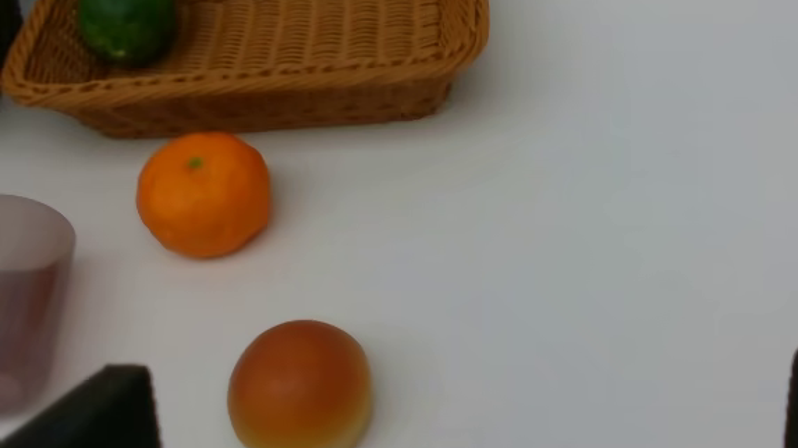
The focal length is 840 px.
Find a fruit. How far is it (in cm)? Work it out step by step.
Pixel: (202, 194)
Edge pixels: (137, 194), (269, 194)
Apparent size = 269 − 137 = 132 px
Real size ≈ 6.8 cm
Distance = focal length × real size / apparent size = 840 × 6.8 / 132 = 43.3 cm
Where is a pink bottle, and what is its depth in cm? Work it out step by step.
Pixel: (35, 234)
Edge pixels: (37, 202), (37, 394)
Apparent size = 394 − 202 = 192 px
Real size ≈ 10.1 cm
Distance = focal length × real size / apparent size = 840 × 10.1 / 192 = 44.2 cm
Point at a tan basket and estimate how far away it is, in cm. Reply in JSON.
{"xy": [326, 16], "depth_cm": 58.3}
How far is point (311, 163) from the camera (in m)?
0.508
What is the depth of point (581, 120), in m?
0.512
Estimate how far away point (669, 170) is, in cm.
47.8
